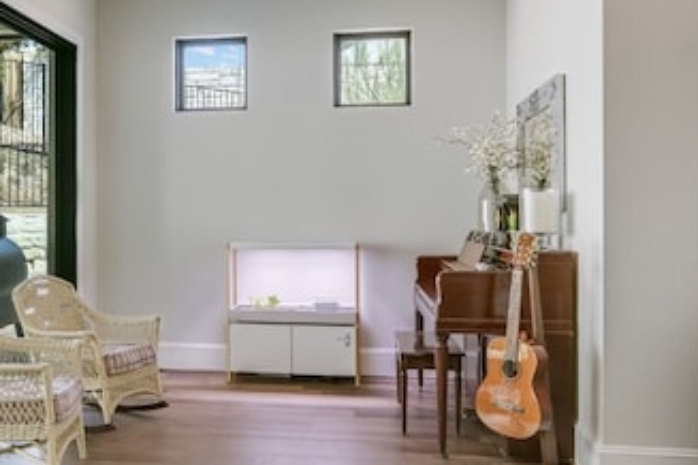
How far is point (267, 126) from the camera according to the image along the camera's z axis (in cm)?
534

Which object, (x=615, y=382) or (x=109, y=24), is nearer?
(x=615, y=382)

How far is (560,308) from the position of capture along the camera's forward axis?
3.54 meters

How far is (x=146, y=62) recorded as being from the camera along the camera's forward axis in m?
5.32

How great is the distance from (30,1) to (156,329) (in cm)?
229

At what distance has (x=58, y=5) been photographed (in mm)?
4570

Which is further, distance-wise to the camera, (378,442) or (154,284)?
(154,284)

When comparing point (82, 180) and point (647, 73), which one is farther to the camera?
point (82, 180)

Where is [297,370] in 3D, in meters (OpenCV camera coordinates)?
(-0.40, 1.02, 5.05)

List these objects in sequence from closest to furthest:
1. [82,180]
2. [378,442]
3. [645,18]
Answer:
[645,18] → [378,442] → [82,180]

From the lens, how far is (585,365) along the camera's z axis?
3487 mm

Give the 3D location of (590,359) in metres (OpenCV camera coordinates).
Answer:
(1.11, 0.59, 3.43)

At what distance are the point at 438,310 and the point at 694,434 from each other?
1.19 meters

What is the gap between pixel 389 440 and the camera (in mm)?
3854

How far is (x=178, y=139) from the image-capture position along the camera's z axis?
5340 millimetres

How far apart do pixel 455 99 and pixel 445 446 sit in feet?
8.95

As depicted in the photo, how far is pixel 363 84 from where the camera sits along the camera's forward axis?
17.6 feet

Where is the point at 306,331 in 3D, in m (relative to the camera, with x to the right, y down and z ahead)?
(-0.34, 0.73, 5.04)

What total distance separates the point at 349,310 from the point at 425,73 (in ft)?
6.24

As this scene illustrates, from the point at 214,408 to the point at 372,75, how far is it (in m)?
2.79

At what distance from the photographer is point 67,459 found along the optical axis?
3.35 meters

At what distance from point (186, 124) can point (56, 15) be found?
1.29 m

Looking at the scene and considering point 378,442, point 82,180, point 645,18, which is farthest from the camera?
point 82,180
